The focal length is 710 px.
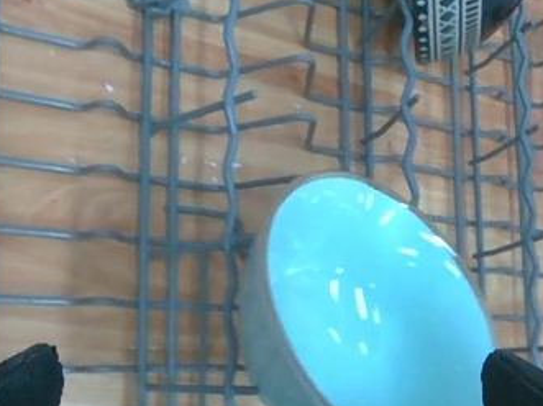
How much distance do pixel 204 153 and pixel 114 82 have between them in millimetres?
54

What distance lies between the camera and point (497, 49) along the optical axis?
439mm

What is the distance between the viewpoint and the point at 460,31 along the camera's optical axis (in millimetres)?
360

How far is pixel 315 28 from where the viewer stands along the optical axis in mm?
402

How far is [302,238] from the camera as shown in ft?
0.879

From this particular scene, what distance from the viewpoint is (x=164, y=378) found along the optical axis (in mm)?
319

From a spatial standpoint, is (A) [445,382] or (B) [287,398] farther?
(A) [445,382]

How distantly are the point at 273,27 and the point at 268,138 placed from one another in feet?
0.202

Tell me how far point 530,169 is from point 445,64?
87 millimetres

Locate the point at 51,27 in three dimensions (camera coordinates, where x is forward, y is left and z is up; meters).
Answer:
(0.323, 0.098, 0.078)

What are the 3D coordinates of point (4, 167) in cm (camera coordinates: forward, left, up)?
(30.1, 11.3, 1.5)

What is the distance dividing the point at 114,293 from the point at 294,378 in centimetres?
12.3

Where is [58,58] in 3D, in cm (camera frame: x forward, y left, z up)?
(32.2, 9.5, 6.4)

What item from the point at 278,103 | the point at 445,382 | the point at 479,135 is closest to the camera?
the point at 445,382

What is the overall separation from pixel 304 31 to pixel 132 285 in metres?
0.171

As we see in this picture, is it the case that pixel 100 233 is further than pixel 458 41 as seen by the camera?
No

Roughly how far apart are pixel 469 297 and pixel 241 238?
115mm

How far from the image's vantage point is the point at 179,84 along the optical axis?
0.347 metres

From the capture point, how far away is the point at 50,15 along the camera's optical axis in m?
0.324

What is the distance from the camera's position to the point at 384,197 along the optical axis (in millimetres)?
295

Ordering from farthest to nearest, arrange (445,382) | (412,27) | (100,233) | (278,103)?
(278,103) > (412,27) > (100,233) > (445,382)

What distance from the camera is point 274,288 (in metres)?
0.227

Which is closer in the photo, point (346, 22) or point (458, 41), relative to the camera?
point (458, 41)
